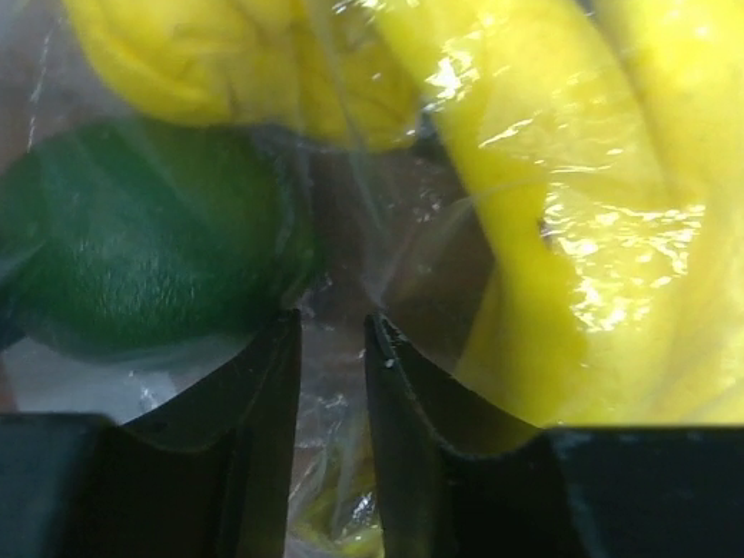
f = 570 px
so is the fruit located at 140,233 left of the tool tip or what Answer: yes
